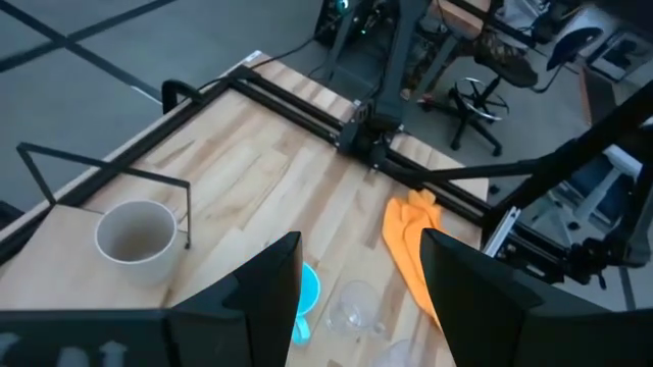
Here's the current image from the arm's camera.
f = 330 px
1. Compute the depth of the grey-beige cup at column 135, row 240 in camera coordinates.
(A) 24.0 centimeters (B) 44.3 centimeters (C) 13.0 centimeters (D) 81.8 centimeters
(B) 44.3 centimeters
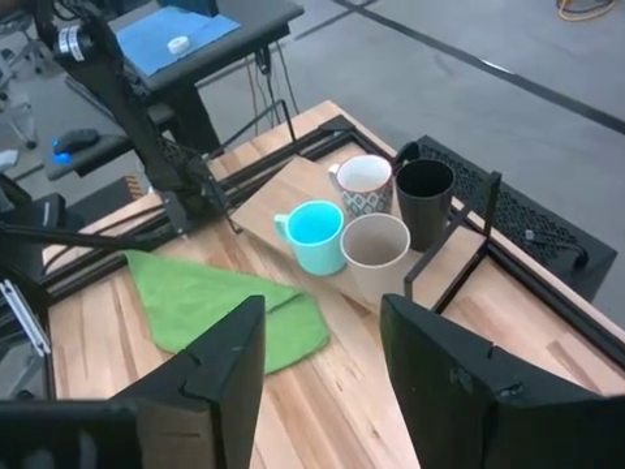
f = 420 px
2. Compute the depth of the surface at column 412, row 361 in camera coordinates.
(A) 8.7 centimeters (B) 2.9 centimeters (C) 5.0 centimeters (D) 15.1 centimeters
(A) 8.7 centimeters
